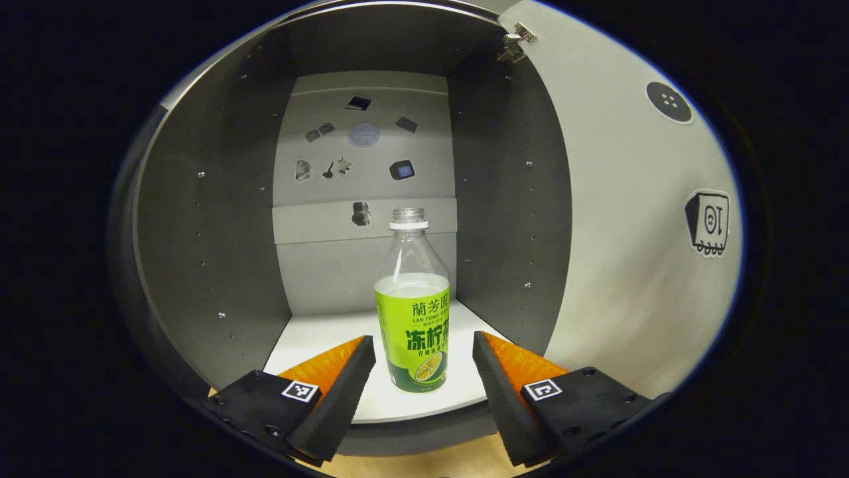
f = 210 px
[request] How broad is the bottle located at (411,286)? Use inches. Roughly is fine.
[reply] 2in
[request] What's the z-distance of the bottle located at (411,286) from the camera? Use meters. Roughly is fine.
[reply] 0.14m
